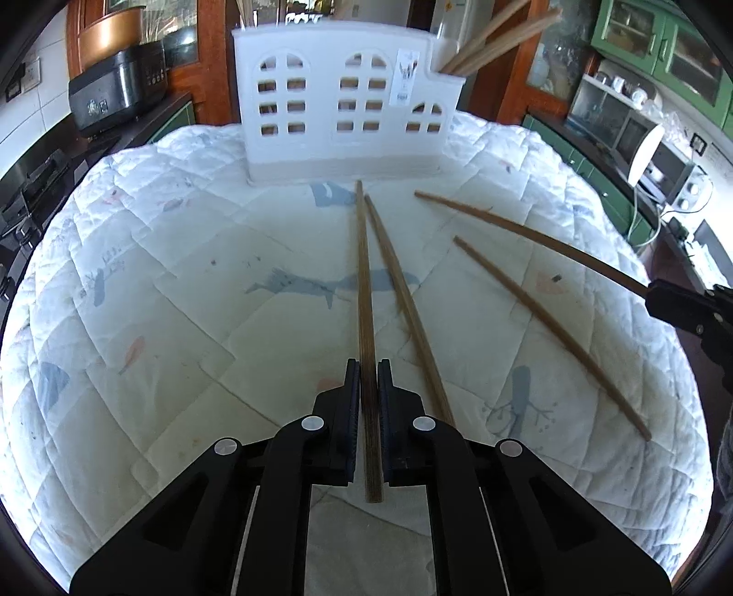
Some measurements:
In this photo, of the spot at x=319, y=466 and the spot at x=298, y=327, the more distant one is the spot at x=298, y=327.
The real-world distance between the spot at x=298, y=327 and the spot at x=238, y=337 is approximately 3.4 cm.
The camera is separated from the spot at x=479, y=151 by 32.1 cm.
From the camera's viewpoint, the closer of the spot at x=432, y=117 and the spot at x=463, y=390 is the spot at x=463, y=390.
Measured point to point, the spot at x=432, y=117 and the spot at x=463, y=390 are 22.2 cm apart.
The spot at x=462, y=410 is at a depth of 13.2 cm.
